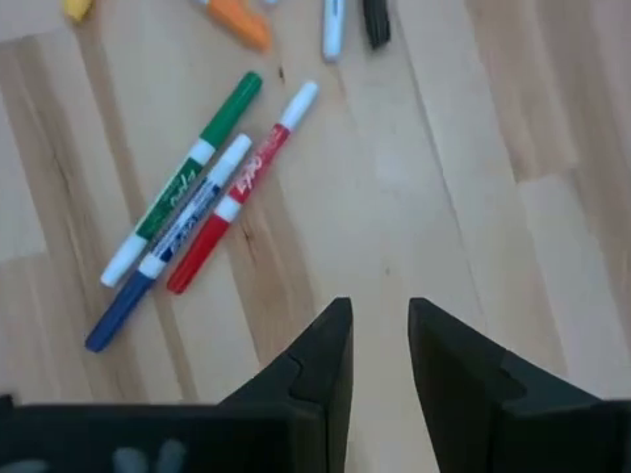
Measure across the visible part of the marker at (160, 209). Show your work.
Physical span ≈ 13.5 cm
Endpoints: (107, 284), (257, 75)
Apparent span = √((257 - 107)² + (284 - 75)²) = 257 px
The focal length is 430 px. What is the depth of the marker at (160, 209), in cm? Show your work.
Depth = focal length · physical span / apparent span = 430 · 13.5 / 257 = 22.6 cm
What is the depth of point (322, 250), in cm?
24.1
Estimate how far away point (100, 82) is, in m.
0.23
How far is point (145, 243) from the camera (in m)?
0.22
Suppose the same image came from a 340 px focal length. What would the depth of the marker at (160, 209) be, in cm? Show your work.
Depth = focal length · physical span / apparent span = 340 · 13.5 / 257 = 17.9 cm
